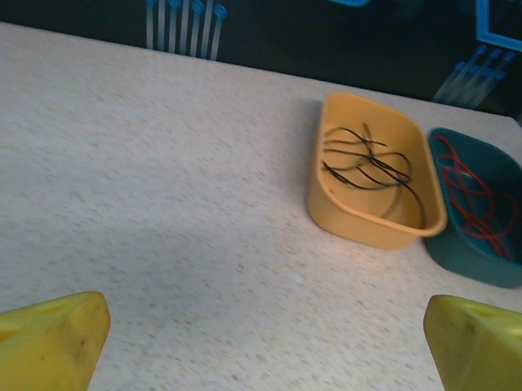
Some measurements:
remaining end effector advance to the orange plastic tub @ <378, 224>?
1. 22.8cm
2. 36.3cm
Answer: 1
Can you tell me the distance from the gripper's fingers to the teal bin @ <468, 256>?
1. 8.3cm
2. 13.6cm
3. 22.3cm
4. 36.5cm
Answer: 4
Is the gripper currently to the right of the orange plastic tub @ <378, 224>, so that it must move left?
1. No
2. Yes
Answer: 1
